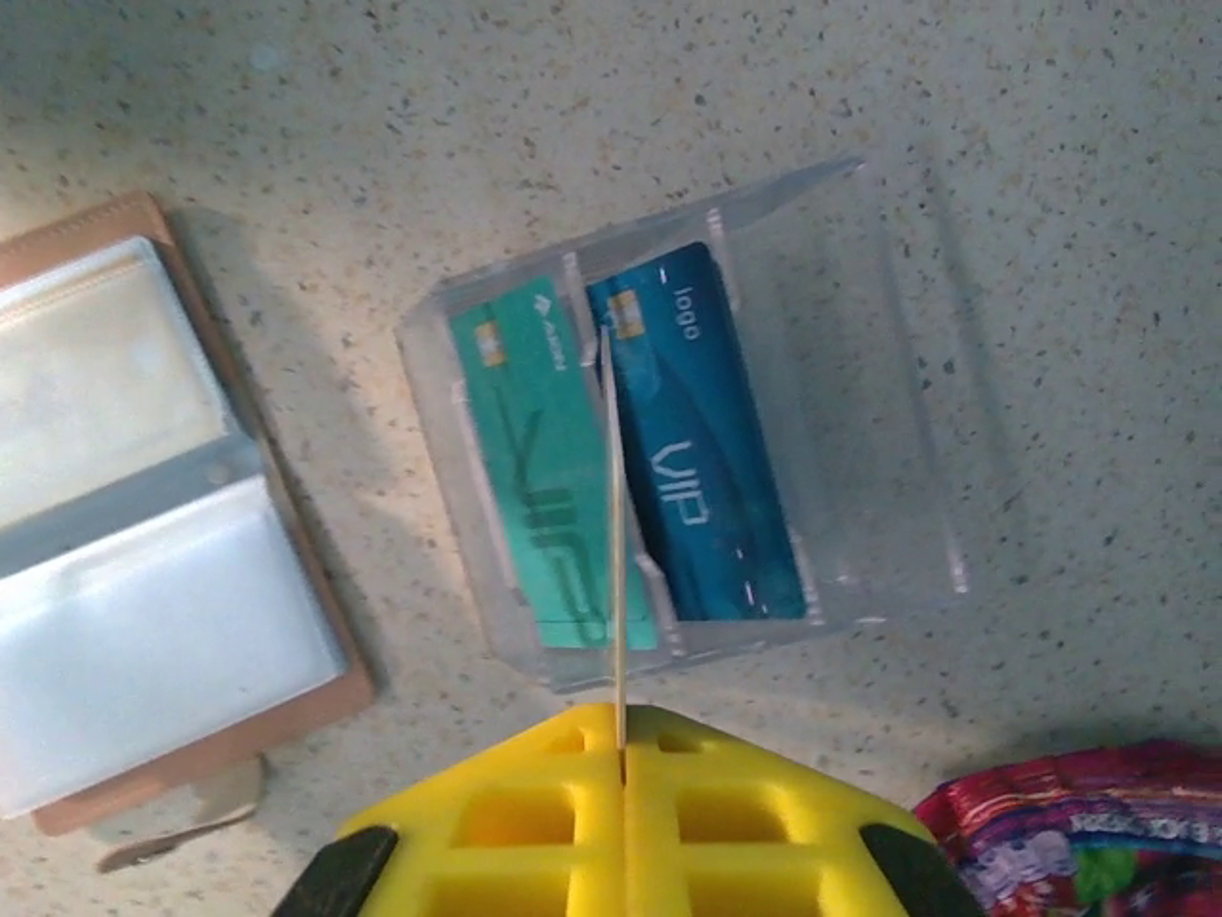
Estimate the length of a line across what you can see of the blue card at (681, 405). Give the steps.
Real span ~ 8.9 cm
Edge pixels: (645, 263), (738, 621)
Span in pixels = sqrt((738 - 645)**2 + (621 - 263)**2) = 370 px
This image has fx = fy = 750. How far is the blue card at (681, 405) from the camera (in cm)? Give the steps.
Depth = focal length * real span / span in pixels = 750 * 8.9 / 370 = 18.0 cm
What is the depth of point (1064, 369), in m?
0.232
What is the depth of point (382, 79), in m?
0.211
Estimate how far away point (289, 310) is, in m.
0.214
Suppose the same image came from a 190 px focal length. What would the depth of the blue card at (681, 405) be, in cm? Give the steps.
Depth = focal length * real span / span in pixels = 190 * 8.9 / 370 = 4.6 cm
